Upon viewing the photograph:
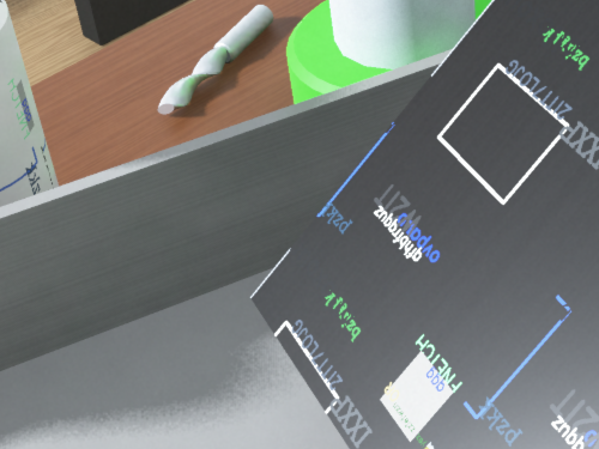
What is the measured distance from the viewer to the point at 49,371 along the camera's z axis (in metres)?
0.591

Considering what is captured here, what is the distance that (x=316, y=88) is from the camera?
68.0cm

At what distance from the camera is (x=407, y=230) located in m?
0.495

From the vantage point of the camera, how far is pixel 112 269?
0.591m

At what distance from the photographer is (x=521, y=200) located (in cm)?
46.4

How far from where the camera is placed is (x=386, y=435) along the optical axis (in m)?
0.464

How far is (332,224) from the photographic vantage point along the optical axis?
523 mm

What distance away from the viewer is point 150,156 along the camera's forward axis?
1.890 feet

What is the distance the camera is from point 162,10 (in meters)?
2.279
